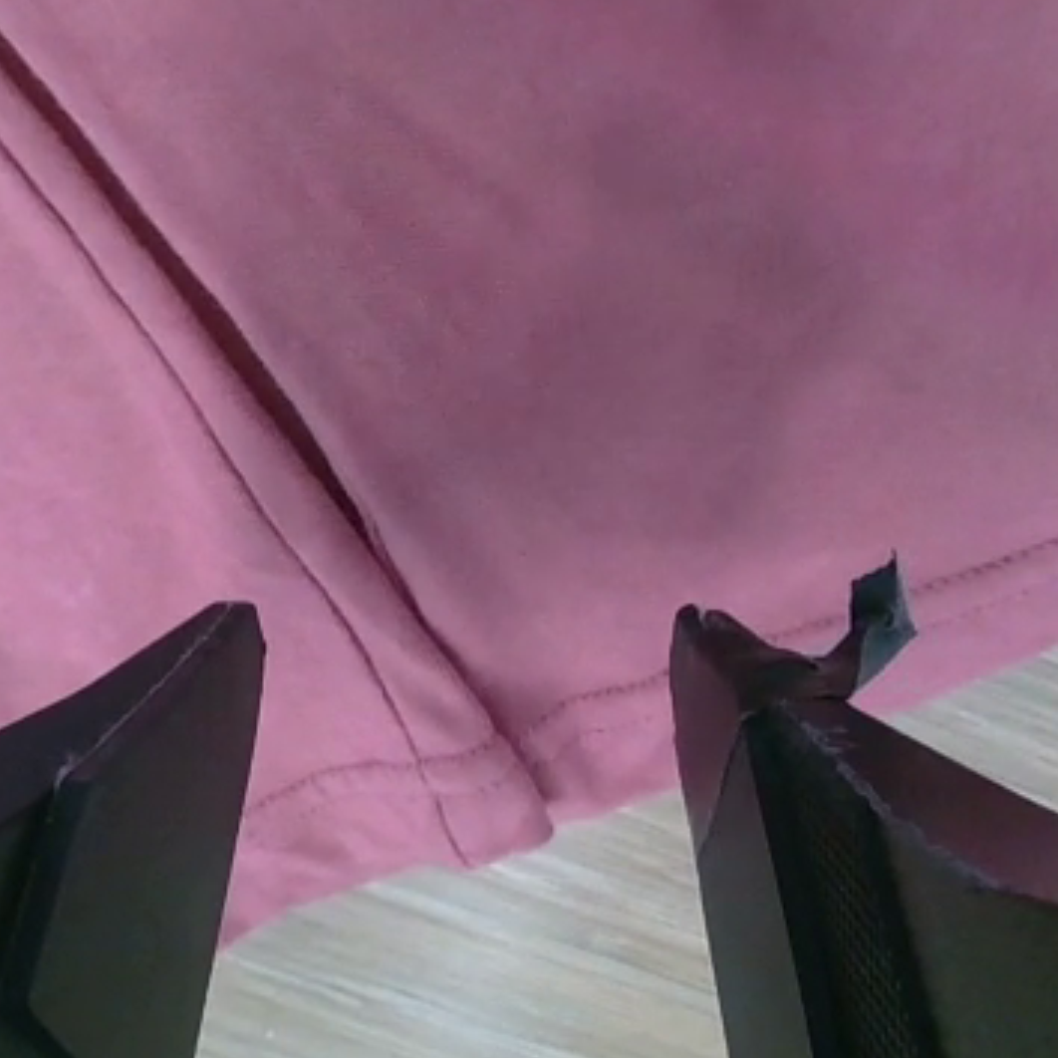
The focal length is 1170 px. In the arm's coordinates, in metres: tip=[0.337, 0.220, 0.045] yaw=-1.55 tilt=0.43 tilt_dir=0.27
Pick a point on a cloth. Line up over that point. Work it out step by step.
Cloth: at (467, 225)
Going straight down, the gripper lands at: (487, 526)
Offset right in the picture ≈ -0.003 m
Offset up in the picture ≈ 0.046 m
Picture right, in the arm's axes = (cos(yaw), sin(yaw)) = (cos(-1.55), sin(-1.55)) = (0.021, -1.000)
Picture up, in the arm's axes = (-sin(yaw), cos(yaw)) = (1.000, 0.021)
Move = offset right · picture right + offset up · picture up = -0.003 · (0.021, -1.000) + 0.046 · (1.000, 0.021) = (0.046, 0.004) m
Goal = tip + move = (0.337, 0.220) + (0.046, 0.004) = (0.383, 0.224) m
Distance to move = √(0.046² + 0.004²) = 0.046 m
Lined up before the move (within 0.02 m)? 0.046 ≥ 0.02, so no
